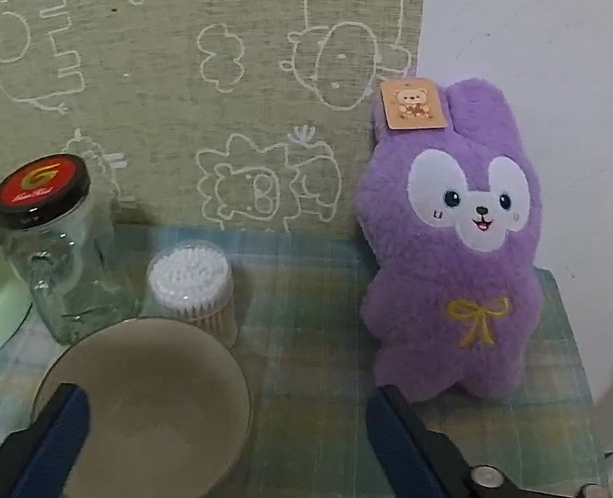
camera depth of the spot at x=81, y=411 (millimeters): 95
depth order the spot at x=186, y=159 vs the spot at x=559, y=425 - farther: spot at x=186, y=159
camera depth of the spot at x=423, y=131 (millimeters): 256
